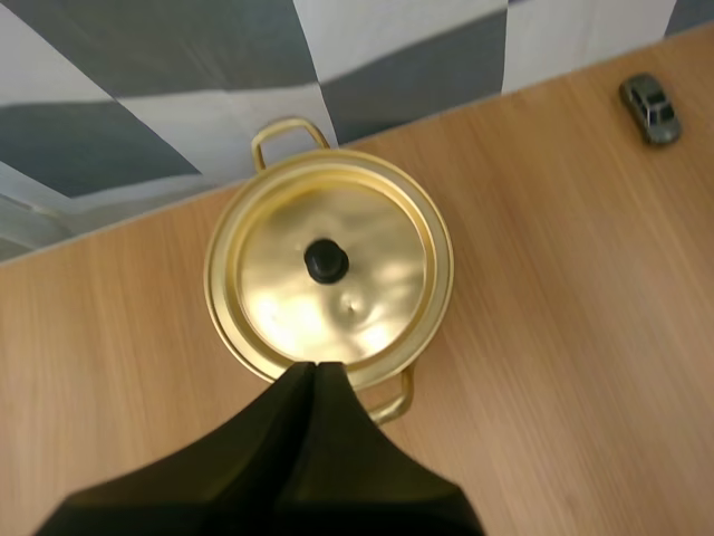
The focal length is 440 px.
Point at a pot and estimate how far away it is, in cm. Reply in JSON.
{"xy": [330, 269], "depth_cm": 27.7}
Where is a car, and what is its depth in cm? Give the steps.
Pixel: (650, 108)
Opposite edges: (631, 76), (672, 143)
Size in pixels = sqrt((672 - 631)^2 + (143 - 76)^2) = 79 px
Real size: about 6.9 cm
Depth = focal length * real size / size in pixels = 440 * 6.9 / 79 = 38.4 cm
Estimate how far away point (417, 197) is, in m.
0.31
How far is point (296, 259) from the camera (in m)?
0.31
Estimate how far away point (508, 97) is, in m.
0.40
